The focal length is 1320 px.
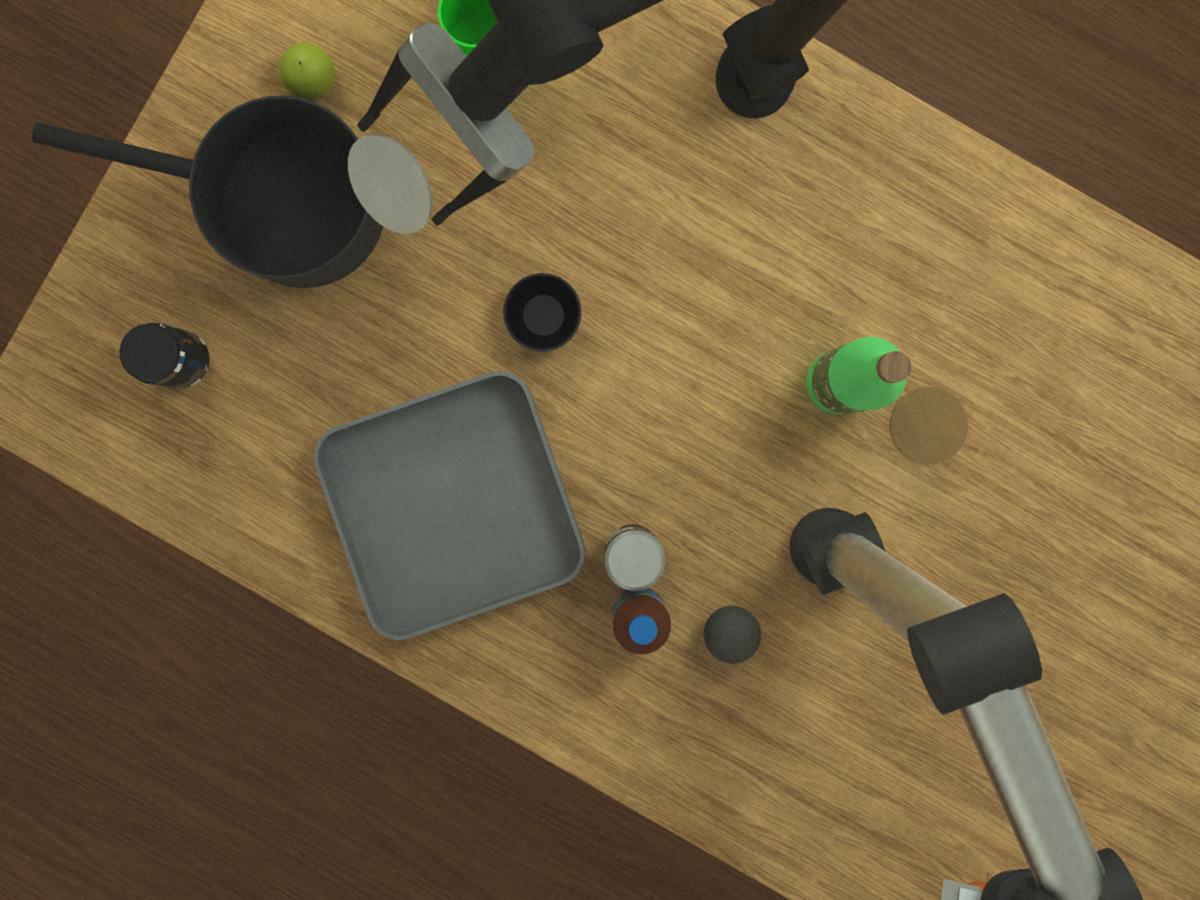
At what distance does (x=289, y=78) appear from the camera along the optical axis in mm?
1506

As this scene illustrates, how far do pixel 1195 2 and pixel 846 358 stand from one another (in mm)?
1505

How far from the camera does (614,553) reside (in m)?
1.439

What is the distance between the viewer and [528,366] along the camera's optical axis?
5.119 feet

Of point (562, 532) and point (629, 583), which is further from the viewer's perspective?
point (562, 532)

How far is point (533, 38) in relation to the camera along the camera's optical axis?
103.9cm

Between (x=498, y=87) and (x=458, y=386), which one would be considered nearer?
(x=498, y=87)

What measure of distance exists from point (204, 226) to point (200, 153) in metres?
0.079

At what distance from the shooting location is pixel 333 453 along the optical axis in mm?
1558

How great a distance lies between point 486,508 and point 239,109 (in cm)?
52.5

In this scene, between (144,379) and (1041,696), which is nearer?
(144,379)

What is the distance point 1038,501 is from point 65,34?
1.888m

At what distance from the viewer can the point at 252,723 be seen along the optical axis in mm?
2398

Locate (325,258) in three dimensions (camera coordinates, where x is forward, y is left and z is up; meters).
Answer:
(1.556, 0.323, 0.225)

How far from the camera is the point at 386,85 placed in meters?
1.199

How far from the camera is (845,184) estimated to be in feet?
5.116

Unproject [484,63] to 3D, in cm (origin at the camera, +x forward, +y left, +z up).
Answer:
(109.5, 9.6, 32.0)
